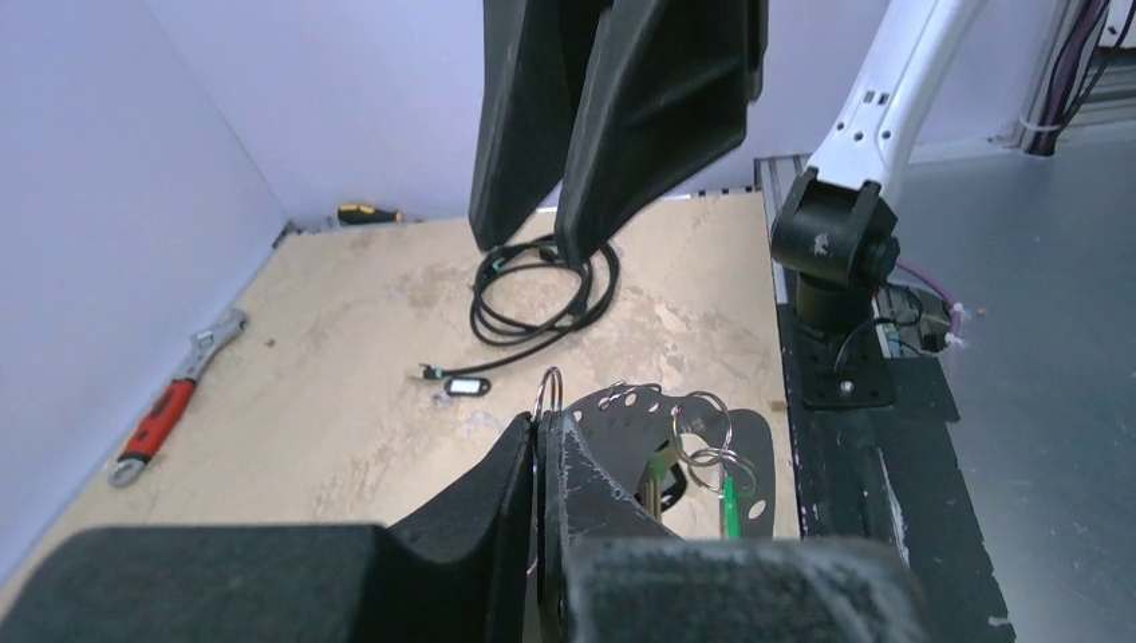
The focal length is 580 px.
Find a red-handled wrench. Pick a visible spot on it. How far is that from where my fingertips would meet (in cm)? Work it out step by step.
Where the fingertips would meet: at (545, 421), depth ≈ 14.8 cm
Red-handled wrench: at (206, 340), depth ≈ 71.6 cm
Ahead = object depth − fingertip depth = 71.6 − 14.8 = 56.8 cm
Right of the fingertips ≈ -45.7 cm
Down from the fingertips ≈ -0.6 cm
Distance = √(ahead² + right² + down²) = √(56.8² + (-45.7)² + (-0.6)²) = 72.9 cm
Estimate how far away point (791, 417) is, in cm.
47.7
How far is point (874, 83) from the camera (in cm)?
40.5
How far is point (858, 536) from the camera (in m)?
0.396
